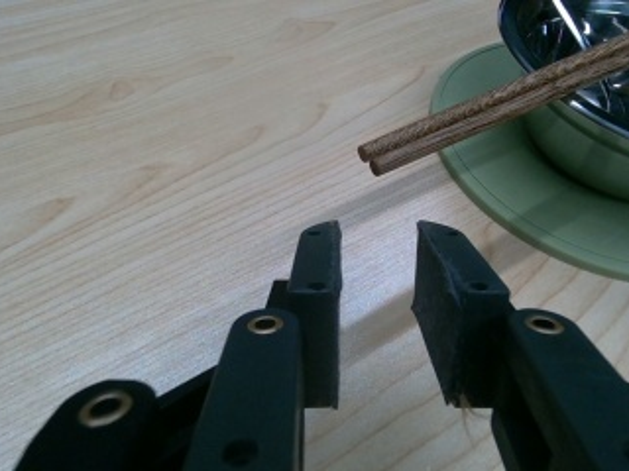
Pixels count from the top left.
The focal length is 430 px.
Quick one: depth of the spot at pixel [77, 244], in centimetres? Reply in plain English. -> The range from the camera to the spot at pixel [77, 244] is 16.2cm.
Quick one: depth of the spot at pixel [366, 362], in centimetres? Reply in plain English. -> The range from the camera to the spot at pixel [366, 362] is 16.4cm.
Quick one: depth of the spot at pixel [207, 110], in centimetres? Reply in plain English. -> The range from the camera to the spot at pixel [207, 110] is 24.8cm.
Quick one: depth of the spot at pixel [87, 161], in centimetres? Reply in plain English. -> The range from the camera to the spot at pixel [87, 161] is 19.3cm.
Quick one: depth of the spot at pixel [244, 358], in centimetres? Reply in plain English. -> The range from the camera to the spot at pixel [244, 358] is 6.3cm.
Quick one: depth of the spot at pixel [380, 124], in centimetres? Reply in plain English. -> The range from the camera to the spot at pixel [380, 124] is 24.2cm.
